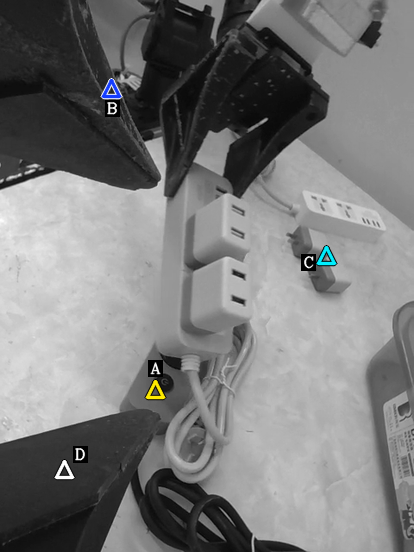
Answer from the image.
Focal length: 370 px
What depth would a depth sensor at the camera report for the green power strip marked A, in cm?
30.0 cm

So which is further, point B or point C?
point C

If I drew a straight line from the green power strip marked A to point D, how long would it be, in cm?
21.2 cm

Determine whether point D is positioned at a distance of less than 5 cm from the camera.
nope

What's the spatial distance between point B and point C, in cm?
46.8 cm

